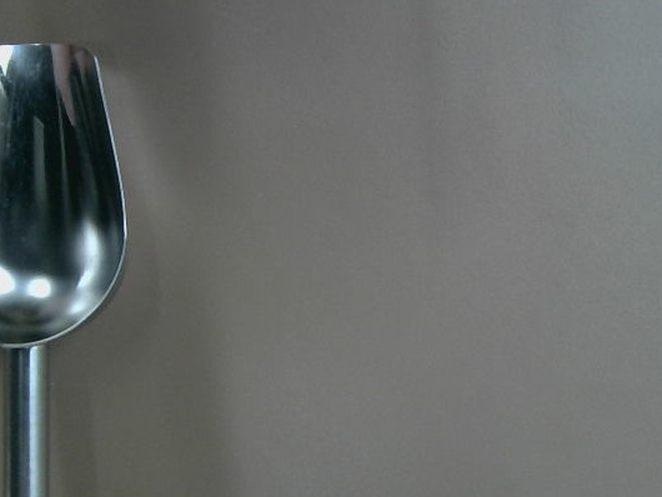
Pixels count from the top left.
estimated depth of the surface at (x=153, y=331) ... 30.5 centimetres
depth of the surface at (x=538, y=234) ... 30.4 centimetres
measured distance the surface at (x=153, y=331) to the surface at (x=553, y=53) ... 25.3 centimetres
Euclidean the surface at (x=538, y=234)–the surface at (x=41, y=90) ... 25.9 centimetres
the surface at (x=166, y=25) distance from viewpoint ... 29.1 centimetres
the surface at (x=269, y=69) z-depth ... 29.4 centimetres
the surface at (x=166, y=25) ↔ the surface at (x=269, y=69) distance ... 5.6 centimetres
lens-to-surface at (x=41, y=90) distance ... 27.8 centimetres
